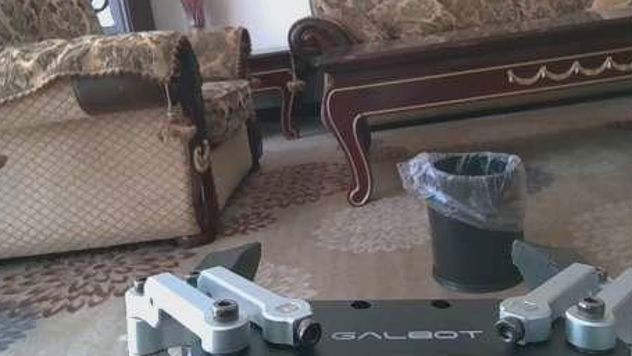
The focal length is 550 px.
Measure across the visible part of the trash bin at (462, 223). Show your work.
Physical size ~ 33.1 cm
Opposite edges: (462, 153), (462, 289)
Size in the image = 289 - 153 = 136 px
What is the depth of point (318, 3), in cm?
346.3
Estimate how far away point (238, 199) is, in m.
2.161
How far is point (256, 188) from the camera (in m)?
2.283
